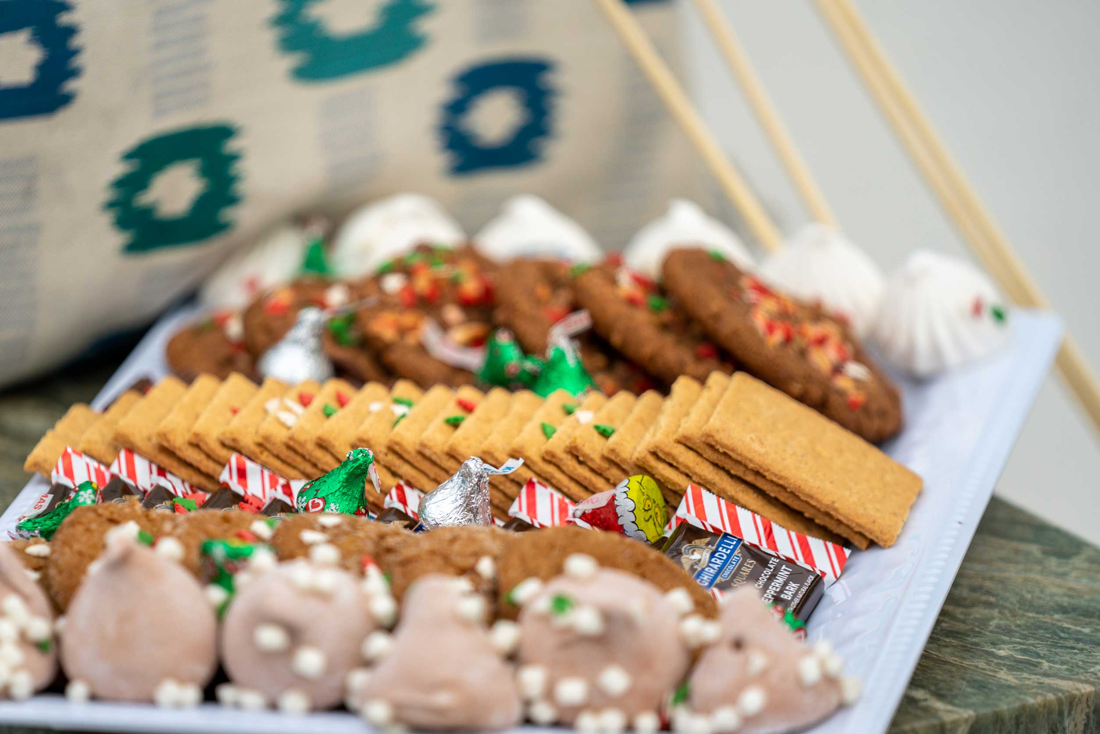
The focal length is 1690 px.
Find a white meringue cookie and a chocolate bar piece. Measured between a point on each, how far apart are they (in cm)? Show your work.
White meringue cookie: pixel (939, 314), depth ≈ 56.3 cm
Chocolate bar piece: pixel (745, 569), depth ≈ 43.0 cm
Offset across the image ≈ 11.2 cm
Depth offset = 56.3 - 43.0 = 13.3 cm
Straight-line distance = √(offset across the image² + depth offset²) = √(11.2² + 13.3²) = 17.4 cm
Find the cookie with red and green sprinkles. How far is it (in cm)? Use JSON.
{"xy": [786, 342], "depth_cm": 52.9}
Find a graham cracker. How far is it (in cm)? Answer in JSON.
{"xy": [813, 459], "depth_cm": 47.0}
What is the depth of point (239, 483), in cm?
46.4
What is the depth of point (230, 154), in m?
0.618
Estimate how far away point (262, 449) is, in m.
0.470
